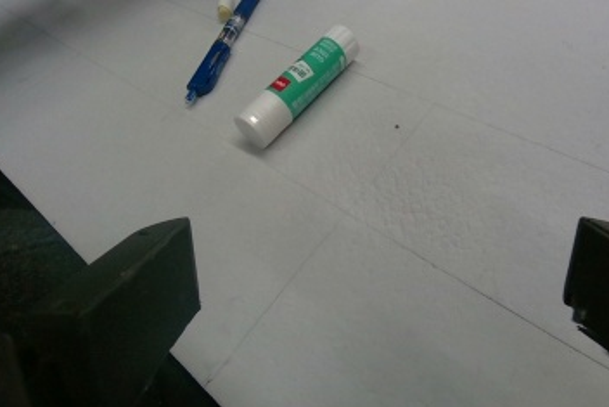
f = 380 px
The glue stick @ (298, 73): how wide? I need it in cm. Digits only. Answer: 2.4
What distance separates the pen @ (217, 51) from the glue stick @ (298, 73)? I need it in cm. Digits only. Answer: 9.2
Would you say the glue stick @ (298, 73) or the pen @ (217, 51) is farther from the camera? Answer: pen
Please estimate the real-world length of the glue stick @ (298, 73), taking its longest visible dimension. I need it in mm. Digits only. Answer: 100
